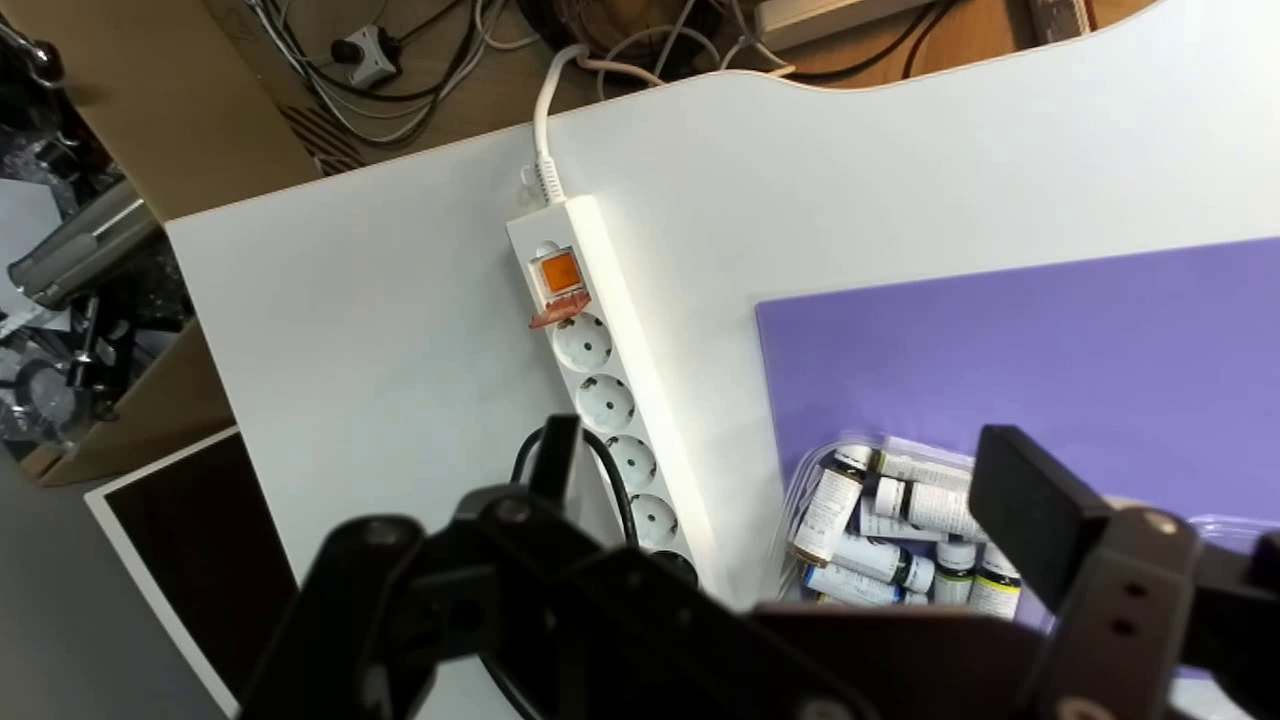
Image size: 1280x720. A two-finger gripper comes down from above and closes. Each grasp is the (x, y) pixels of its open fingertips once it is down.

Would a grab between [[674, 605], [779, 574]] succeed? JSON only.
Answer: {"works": false, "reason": "slips"}

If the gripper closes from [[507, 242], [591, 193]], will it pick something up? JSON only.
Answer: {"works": false, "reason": "off_balance"}

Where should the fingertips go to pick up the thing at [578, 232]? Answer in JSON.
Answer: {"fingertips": [[568, 406], [671, 391]]}

